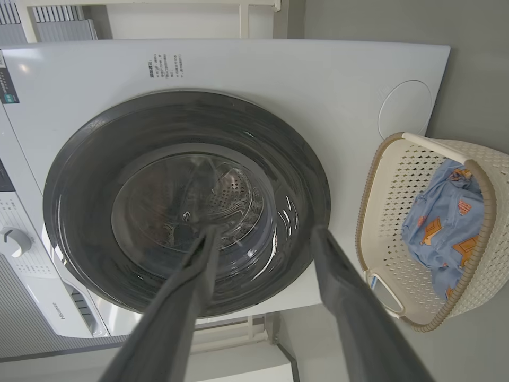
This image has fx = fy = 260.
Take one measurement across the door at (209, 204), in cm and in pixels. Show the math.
True size ≈ 43.2 cm
Edges: (44, 190), (329, 215)
Apparent size = √((329 - 44)² + (215 - 190)²) = 286 px
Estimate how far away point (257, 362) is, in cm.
156.3
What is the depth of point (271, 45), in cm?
34.6
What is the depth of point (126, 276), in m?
0.48
